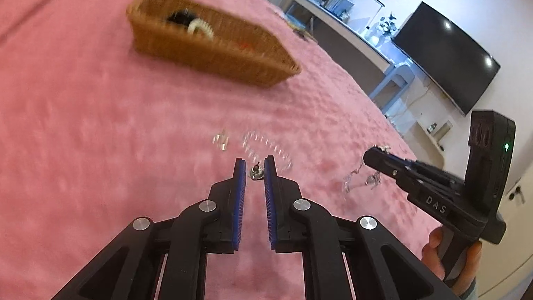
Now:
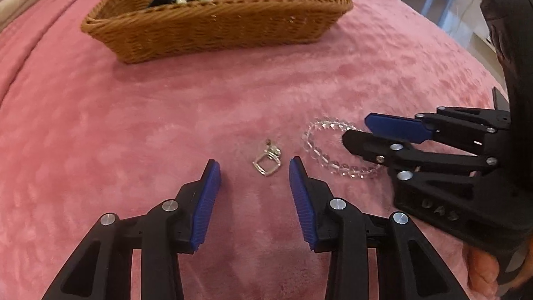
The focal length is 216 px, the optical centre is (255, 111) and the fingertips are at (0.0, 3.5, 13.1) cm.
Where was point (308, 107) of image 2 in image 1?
[249, 124]
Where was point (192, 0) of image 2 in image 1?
[199, 30]
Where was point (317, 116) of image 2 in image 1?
[253, 130]
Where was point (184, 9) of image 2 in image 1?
[197, 37]
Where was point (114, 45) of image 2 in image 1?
[140, 36]
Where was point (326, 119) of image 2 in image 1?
[258, 134]
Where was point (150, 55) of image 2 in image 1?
[159, 54]
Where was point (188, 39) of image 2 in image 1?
[188, 56]
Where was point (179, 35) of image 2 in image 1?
[183, 51]
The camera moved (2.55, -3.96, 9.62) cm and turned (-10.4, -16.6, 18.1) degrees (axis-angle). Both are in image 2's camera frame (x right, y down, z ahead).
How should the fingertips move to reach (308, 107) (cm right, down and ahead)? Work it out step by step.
In image 1: (249, 124)
Lens distortion: small
With the camera's turn undone = (249, 124) rotated by (10.4, 16.6, -18.1) degrees = (310, 76)
Shift in y = 76 - 107 = -31 px
Pixels from centre = 76 - 111 = -35 px
Depth = (focal length * move down - pixels from centre * move ahead) / shift = (216 * (-3.96) - (-35) * 9.62) / (-31) = (-855.36 - (-336.7)) / (-31) = -518.66 / (-31) = 16.7 cm
Right of the camera = (x - centre x) * depth / focal length = (308 - 255) * 16.7 / 216 = 4.1 cm
Down from the camera = (y - centre y) * depth / focal length = (107 - 111) * 16.7 / 216 = -0.3 cm
Offset = (right, down, depth) - fingertips = (4.1, -0.3, 16.7) - (0.0, 3.5, 13.1) = (4.1, -3.8, 3.6) cm
Would the fingertips close on that exact spot? no
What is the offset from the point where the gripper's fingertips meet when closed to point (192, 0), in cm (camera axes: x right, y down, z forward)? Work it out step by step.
In image 1: (199, 30)
Lens distortion: significant, but it mostly cancels in the depth
With the camera's turn undone = (199, 30) rotated by (10.4, 16.6, -18.1) degrees = (231, 0)
Shift in x = 231 - 192 = 39 px
Pixels from centre = 231 - 255 = -24 px
Depth = (focal length * move right - pixels from centre * move ahead) / shift = (216 * 2.55 - (-24) * 9.62) / 39 = (550.8 - (-230.88)) / 39 = 781.68 / 39 = 20.0 cm
Right of the camera ≈ -6.7 cm
Down from the camera ≈ -11.7 cm
Offset = (right, down, depth) - fingertips = (-6.7, -11.7, 20.0) - (0.0, 3.5, 13.1) = (-6.7, -15.2, 6.9) cm
Would the fingertips close on that exact spot? no
